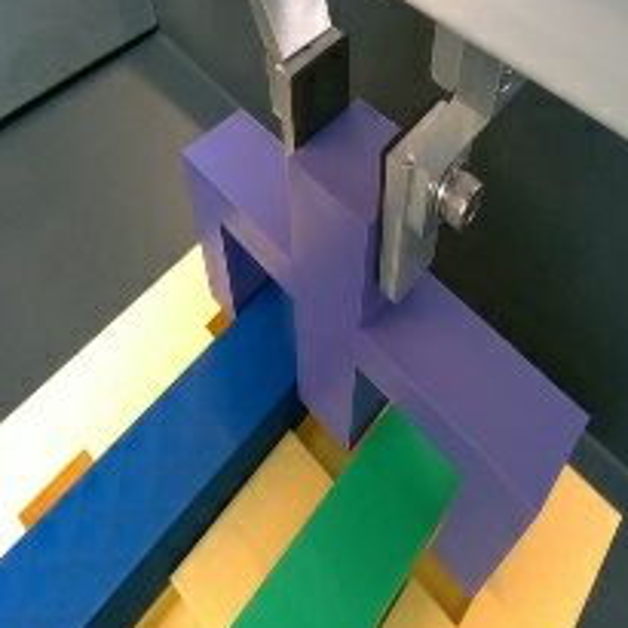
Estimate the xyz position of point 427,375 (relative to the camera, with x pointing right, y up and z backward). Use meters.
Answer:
(0.035, -0.014, -0.144)

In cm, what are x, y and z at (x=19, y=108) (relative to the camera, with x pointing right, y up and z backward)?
(-23.7, 12.4, -39.5)

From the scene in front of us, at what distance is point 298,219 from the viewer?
14.9 cm

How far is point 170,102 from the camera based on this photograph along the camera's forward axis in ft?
1.341

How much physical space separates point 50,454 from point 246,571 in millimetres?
99

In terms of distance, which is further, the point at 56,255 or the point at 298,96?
the point at 56,255

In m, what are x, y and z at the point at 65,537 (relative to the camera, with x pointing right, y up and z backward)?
(-0.091, -0.062, -0.177)

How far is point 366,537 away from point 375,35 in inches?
8.94

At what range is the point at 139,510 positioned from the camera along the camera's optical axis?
18.1cm

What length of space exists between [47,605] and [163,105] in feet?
1.048

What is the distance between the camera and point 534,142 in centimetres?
25.2

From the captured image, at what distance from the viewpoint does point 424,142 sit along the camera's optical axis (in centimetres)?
11.2

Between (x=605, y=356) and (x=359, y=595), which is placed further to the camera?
(x=605, y=356)

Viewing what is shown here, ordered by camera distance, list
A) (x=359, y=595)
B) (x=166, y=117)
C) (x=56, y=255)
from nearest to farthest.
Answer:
(x=359, y=595) < (x=56, y=255) < (x=166, y=117)

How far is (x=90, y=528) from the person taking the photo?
178 mm

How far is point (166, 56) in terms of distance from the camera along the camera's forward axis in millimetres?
436

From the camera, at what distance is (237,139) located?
19.7cm

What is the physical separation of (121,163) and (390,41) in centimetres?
21.7

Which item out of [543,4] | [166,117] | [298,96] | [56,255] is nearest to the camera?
[543,4]

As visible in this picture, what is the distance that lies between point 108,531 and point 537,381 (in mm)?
155

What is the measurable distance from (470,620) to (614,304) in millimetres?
152

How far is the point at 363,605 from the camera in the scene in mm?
166

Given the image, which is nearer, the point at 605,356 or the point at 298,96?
the point at 298,96
